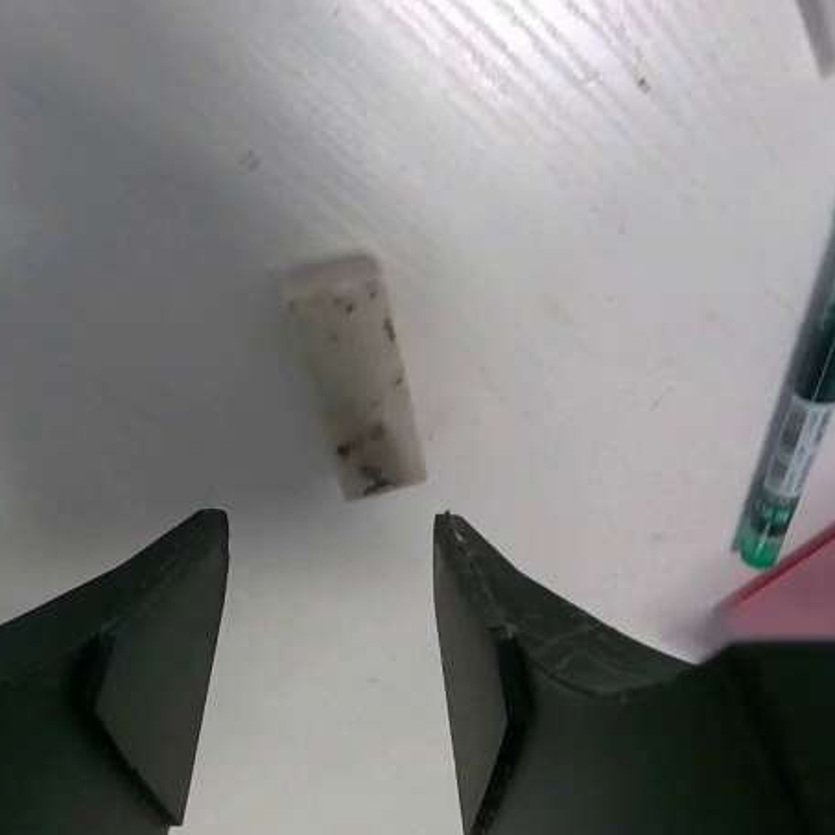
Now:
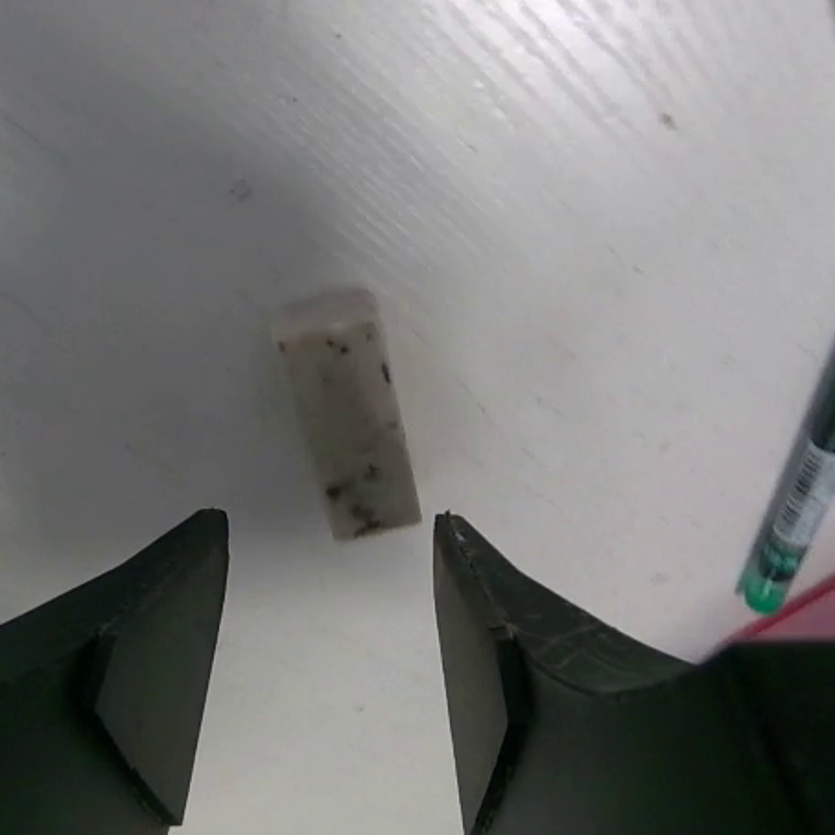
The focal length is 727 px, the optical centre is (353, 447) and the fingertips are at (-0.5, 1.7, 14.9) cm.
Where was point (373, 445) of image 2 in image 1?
[379, 403]
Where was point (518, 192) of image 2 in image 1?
[508, 156]
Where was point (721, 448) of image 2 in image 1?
[709, 404]
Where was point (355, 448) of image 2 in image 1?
[362, 406]
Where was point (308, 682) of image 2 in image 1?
[318, 652]
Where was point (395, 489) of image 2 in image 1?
[401, 447]
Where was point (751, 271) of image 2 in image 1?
[728, 228]
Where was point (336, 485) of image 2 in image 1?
[345, 444]
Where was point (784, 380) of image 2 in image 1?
[765, 334]
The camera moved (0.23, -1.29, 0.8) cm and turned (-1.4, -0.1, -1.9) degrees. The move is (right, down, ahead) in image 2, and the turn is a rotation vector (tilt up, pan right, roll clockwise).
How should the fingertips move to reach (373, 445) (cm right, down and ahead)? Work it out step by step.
Match in image 1: (379, 403)
Lens distortion: small
Without the rotation = (379, 403) rotated by (1.4, 0.1, 1.9) degrees = (382, 386)
Parallax in y = 386 - 445 = -59 px
Pixels from centre = 386 - 447 = -61 px
Depth = (focal length · move down - pixels from centre · move ahead) / parallax = (727 · (-1.29) - (-61) · 0.8) / (-59) = (-937.83 - (-48.8)) / (-59) = -889.03 / (-59) = 15.1 cm
Right of the camera = (x - centre x) · depth / focal length = (373 - 353) · 15.1 / 727 = 0.4 cm
Down from the camera = (y - centre y) · depth / focal length = (445 - 447) · 15.1 / 727 = 0.0 cm
From the fingertips = (right, down, depth) - fingertips = (0.4, 0.0, 15.1) - (-0.5, 1.7, 14.9) = (0.9, -1.7, 0.2) cm
Would the fingertips close on that exact spot? maybe
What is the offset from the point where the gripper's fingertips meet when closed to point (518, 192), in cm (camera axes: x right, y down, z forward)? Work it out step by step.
Match in image 1: (508, 156)
Lens distortion: small
Without the rotation = (508, 156) rotated by (1.4, 0.1, 1.9) degrees = (521, 140)
Parallax in y = 140 - 192 = -52 px
Pixels from centre = 140 - 447 = -307 px
Depth = (focal length · move down - pixels from centre · move ahead) / parallax = (727 · (-1.29) - (-307) · 0.8) / (-52) = (-937.83 - (-245.6)) / (-52) = -692.23 / (-52) = 13.3 cm
Right of the camera = (x - centre x) · depth / focal length = (518 - 353) · 13.3 / 727 = 3.0 cm
Down from the camera = (y - centre y) · depth / focal length = (192 - 447) · 13.3 / 727 = -4.7 cm
From the fingertips = (right, down, depth) - fingertips = (3.0, -4.7, 13.3) - (-0.5, 1.7, 14.9) = (3.5, -6.4, -1.6) cm
Would the fingertips close on that exact spot? no
